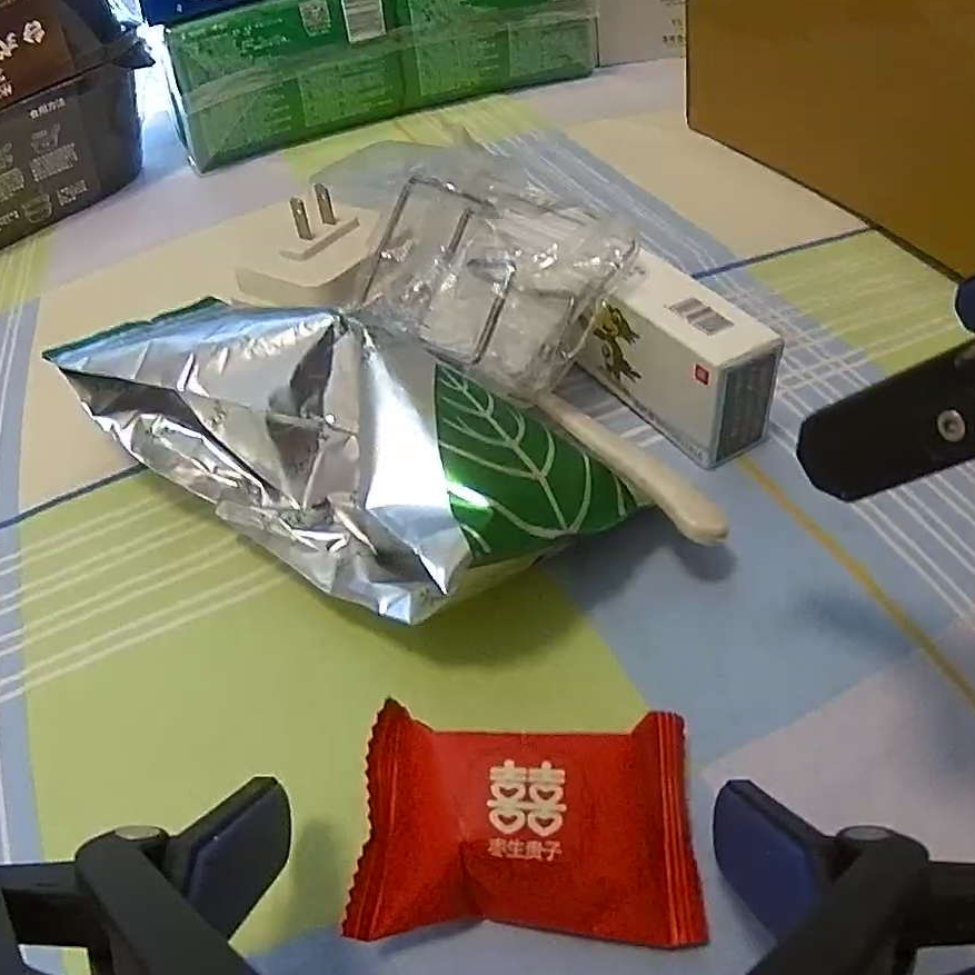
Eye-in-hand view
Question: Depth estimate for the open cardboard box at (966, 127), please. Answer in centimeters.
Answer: 24.0 centimeters

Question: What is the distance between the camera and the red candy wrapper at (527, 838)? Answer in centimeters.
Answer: 13.9 centimeters

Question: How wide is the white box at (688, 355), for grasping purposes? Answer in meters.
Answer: 0.056 meters

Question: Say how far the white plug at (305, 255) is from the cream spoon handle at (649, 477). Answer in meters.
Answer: 0.156 meters

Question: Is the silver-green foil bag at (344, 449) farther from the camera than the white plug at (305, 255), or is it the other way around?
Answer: the white plug

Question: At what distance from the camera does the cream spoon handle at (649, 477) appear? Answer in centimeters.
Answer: 19.9 centimeters

